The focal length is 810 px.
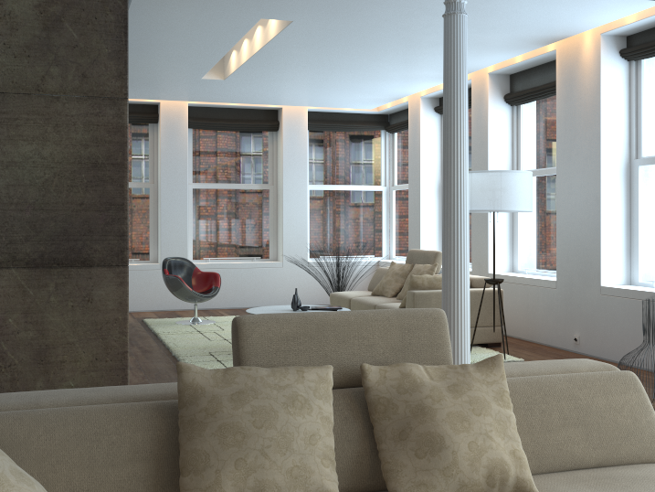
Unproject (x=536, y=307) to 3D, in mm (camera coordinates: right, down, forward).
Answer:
(2189, 644, 8545)

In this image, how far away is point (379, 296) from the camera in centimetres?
956

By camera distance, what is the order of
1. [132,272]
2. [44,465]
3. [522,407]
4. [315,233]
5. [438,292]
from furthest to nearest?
1. [315,233]
2. [132,272]
3. [438,292]
4. [522,407]
5. [44,465]

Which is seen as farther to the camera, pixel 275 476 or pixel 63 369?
pixel 63 369

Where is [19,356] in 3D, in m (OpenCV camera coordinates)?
(-1.78, 0.64, 4.67)

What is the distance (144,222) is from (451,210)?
295 inches

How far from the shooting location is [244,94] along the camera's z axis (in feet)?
35.7

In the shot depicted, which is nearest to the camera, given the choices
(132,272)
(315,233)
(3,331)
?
(3,331)

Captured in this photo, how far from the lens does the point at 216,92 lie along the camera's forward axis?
1072cm

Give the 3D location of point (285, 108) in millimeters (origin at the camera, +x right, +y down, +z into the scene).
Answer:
(-633, -2071, 12136)

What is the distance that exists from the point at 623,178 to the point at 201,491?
20.6ft

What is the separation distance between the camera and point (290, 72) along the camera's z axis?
9.30 meters

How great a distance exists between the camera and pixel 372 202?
1297cm

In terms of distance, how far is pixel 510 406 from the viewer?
2.75m

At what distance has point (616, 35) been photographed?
7.52 metres

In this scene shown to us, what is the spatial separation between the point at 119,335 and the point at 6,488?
2.92 m

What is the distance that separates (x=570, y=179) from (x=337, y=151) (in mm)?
5404

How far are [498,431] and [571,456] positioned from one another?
1.30 ft

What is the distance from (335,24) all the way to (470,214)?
13.9ft

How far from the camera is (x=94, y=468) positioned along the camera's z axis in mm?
2389

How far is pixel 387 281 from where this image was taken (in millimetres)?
9543

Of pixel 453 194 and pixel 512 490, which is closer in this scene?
pixel 512 490

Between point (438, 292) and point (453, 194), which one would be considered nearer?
point (453, 194)
